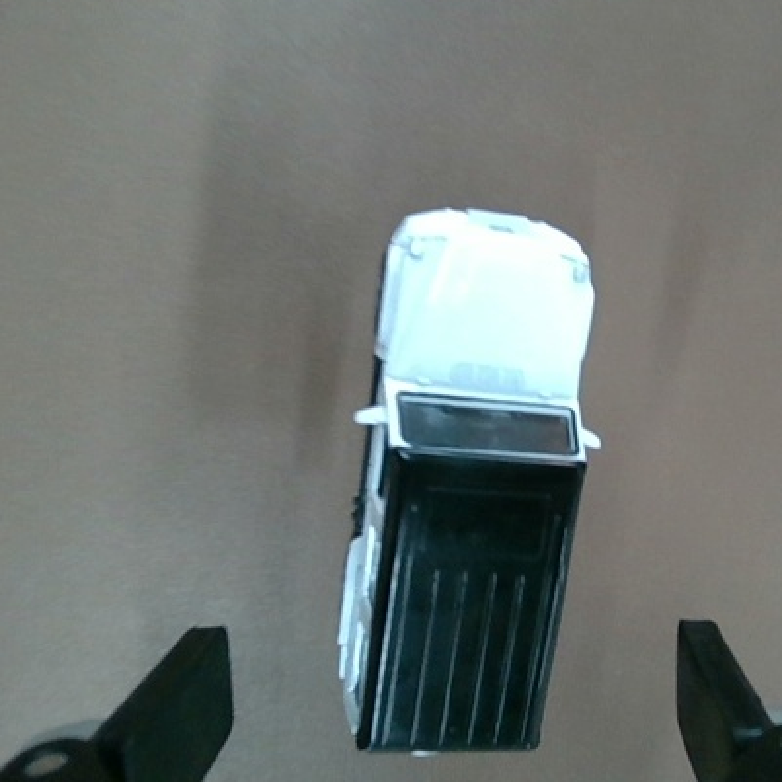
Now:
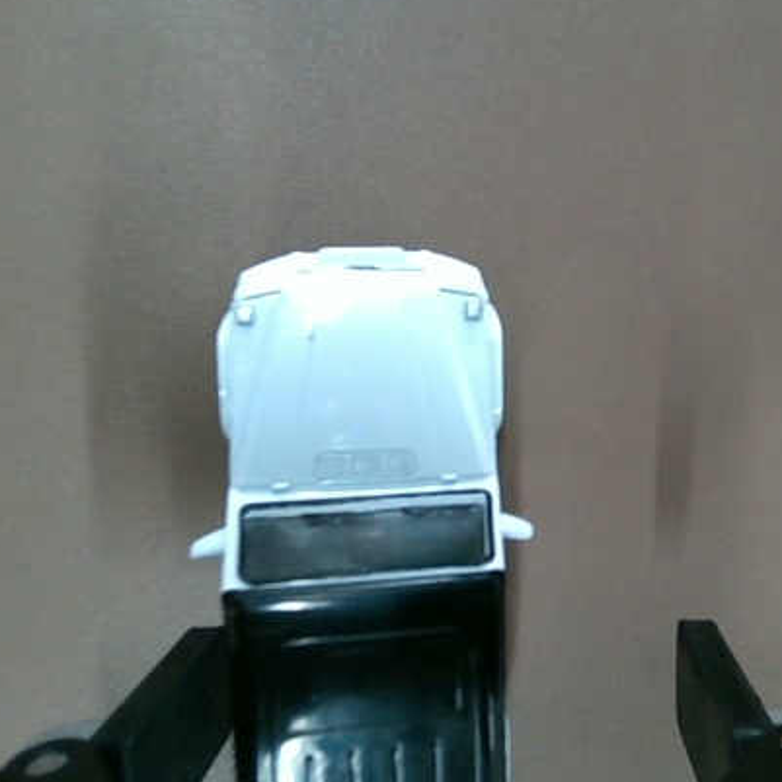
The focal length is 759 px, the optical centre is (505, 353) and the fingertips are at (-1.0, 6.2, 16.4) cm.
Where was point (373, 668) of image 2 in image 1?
[486, 515]
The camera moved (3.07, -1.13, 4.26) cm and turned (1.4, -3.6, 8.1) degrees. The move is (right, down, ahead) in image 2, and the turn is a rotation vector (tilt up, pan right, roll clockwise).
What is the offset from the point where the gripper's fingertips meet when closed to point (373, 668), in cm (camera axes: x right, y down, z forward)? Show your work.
Same point in image 1: (486, 515)
Lens distortion: small
With the camera's turn undone = (486, 515) rotated by (-1.4, 3.6, -8.1) degrees = (558, 532)
Parallax in x = 558 − 373 = 185 px
Pixels from centre = 558 − 505 = 53 px
Depth = (focal length × move right − pixels from centre × move ahead) / parallax = (759 × 3.07 − 53 × 4.26) / 185 = (2330.13 − 225.78) / 185 = 2104.35 / 185 = 11.4 cm
Right of the camera = (x − centre x) × depth / focal length = (373 − 505) × 11.4 / 759 = -2.0 cm
Down from the camera = (y − centre y) × depth / focal length = (668 − 353) × 11.4 / 759 = 4.7 cm
From the fingertips = (right, down, depth) − fingertips = (-2.0, 4.7, 11.4) − (-1.0, 6.2, 16.4) = (-1.0, -1.5, -5.0) cm
Would closing now pinch that exact spot? no
